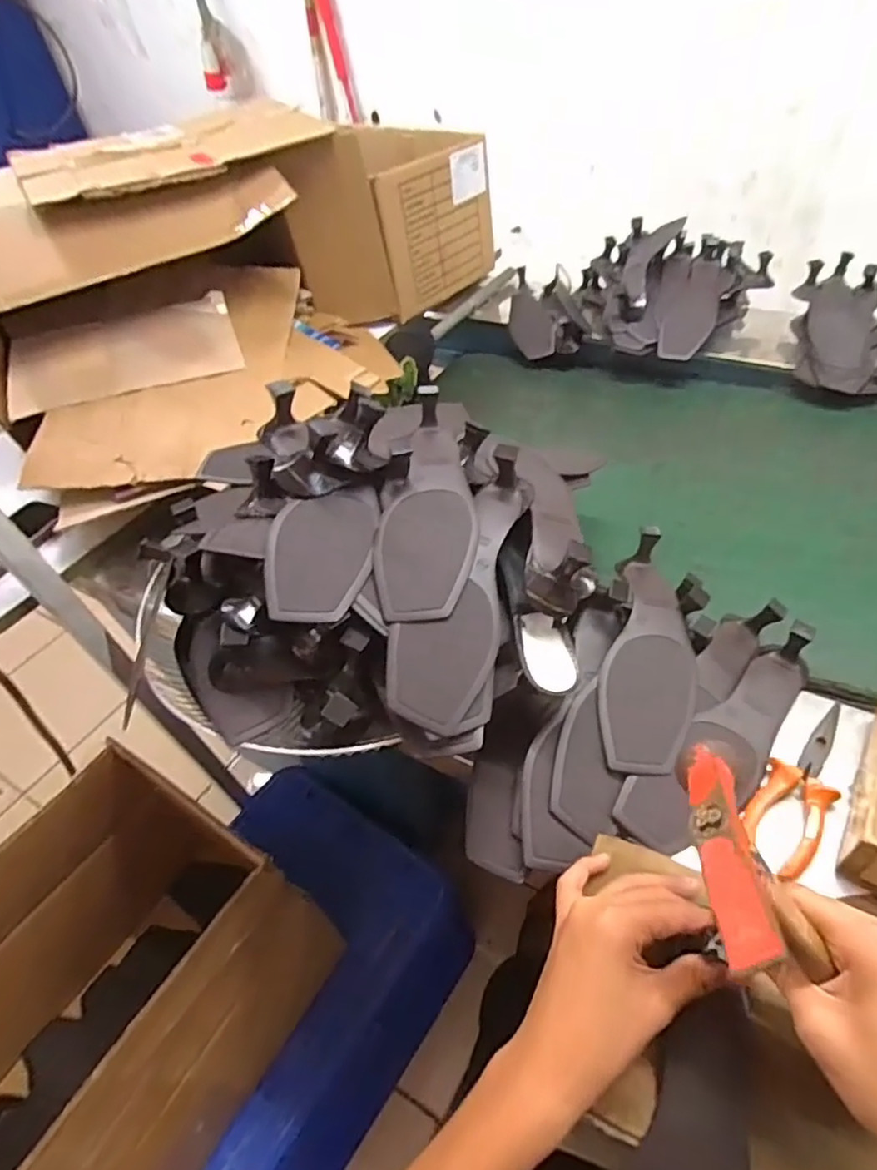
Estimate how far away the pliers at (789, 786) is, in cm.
47.7
